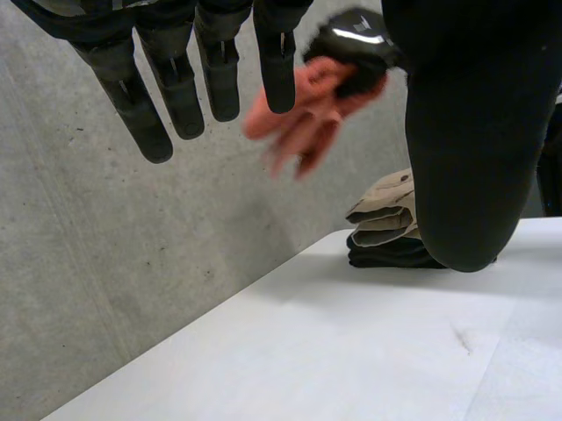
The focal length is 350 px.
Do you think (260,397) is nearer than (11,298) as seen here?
Yes

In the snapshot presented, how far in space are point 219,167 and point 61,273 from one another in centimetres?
37.9

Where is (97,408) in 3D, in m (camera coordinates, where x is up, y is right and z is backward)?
(-0.295, -0.278, -0.515)

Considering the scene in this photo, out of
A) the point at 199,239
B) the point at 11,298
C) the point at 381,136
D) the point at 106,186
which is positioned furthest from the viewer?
the point at 381,136

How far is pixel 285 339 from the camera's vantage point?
0.529 m

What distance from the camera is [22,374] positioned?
0.530 m

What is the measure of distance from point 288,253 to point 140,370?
0.455 metres

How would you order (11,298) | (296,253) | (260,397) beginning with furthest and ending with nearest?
(296,253) > (11,298) > (260,397)

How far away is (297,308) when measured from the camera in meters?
0.622

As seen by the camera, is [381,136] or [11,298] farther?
[381,136]

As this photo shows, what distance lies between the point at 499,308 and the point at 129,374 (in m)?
0.582

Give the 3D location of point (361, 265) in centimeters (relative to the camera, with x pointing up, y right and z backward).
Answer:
(-10.5, 16.1, -69.9)

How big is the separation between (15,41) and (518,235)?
36.34 inches

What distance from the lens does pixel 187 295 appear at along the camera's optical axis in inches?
28.40

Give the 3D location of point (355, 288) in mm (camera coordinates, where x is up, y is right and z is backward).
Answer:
(-136, 133, -626)

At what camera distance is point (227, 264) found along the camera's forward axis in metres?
0.793

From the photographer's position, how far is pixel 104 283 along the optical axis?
24.29 inches

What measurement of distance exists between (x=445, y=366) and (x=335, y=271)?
0.360 metres

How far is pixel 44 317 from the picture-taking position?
553 millimetres

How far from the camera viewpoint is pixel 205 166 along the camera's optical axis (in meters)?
0.771

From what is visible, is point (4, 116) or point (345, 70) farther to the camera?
point (4, 116)

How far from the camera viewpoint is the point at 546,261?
1.679 ft

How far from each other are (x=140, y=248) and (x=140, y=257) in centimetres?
1.7
